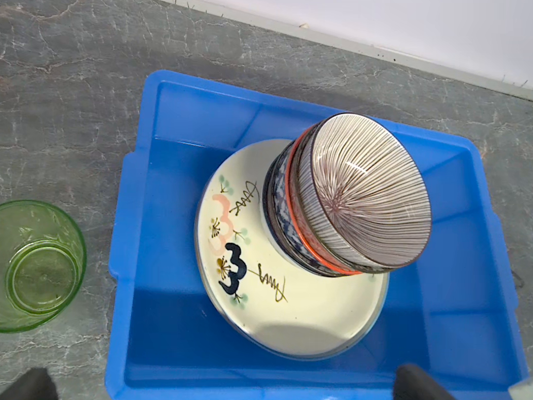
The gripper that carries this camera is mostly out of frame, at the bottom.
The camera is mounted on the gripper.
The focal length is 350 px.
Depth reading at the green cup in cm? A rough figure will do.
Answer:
31 centimetres.
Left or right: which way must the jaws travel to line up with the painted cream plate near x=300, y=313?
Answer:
Right.
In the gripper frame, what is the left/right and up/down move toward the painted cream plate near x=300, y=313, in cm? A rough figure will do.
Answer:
Right by 8 centimetres; down by 16 centimetres.
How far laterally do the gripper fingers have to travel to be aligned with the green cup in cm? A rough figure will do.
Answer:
Left by 17 centimetres.
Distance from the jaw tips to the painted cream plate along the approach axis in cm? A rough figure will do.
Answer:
18 centimetres.
